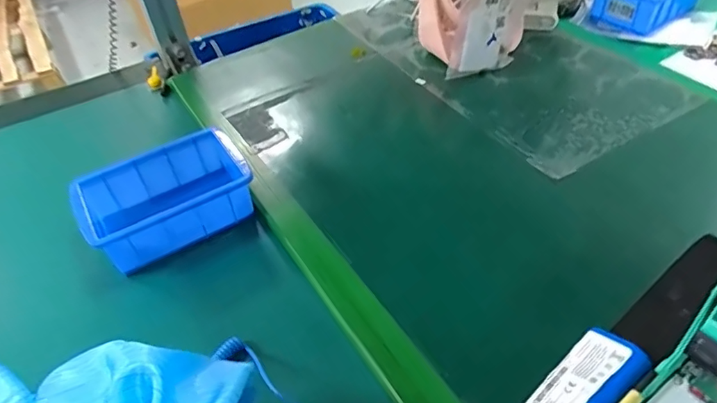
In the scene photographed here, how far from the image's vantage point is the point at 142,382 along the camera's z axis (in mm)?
216

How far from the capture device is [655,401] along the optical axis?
25.1cm

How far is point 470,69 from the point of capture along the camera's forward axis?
59.7 cm

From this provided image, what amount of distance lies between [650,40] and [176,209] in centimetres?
62.5

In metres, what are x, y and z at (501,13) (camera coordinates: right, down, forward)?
(0.159, -0.208, 0.559)

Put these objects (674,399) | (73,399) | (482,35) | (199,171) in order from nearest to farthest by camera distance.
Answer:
(73,399)
(674,399)
(199,171)
(482,35)

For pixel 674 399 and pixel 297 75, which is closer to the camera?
pixel 674 399

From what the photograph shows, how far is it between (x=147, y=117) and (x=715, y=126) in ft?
2.12

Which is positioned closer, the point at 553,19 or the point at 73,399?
the point at 73,399

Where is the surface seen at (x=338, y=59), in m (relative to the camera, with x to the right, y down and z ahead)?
(-0.025, -0.178, 0.631)

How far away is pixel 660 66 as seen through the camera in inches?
23.44

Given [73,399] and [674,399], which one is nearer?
[73,399]

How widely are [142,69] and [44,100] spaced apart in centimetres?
12.8

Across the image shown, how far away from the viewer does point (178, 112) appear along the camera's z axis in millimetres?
639

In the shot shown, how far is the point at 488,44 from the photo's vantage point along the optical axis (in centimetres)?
57.4

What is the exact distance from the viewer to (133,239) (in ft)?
1.35

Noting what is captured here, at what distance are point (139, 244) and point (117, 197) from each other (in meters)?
0.08

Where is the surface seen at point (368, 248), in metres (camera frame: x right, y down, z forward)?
(0.013, 0.060, 0.640)

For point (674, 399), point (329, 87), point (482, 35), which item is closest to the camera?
point (674, 399)

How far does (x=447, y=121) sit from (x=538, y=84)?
0.371ft

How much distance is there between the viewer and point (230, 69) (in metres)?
0.64

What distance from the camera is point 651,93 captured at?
1.796ft

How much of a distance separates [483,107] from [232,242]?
1.094 ft
